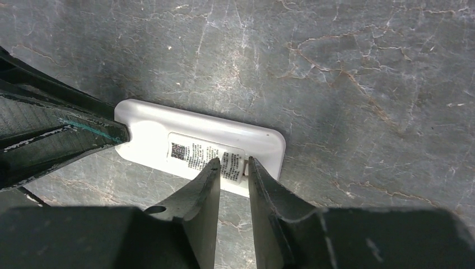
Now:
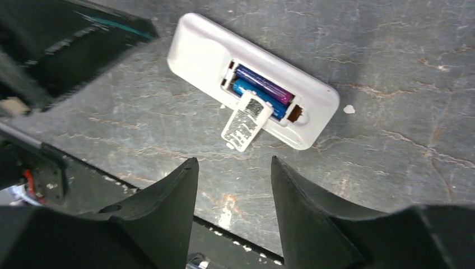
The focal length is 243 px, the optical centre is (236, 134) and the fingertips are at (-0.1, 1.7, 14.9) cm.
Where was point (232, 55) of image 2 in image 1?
[169, 128]
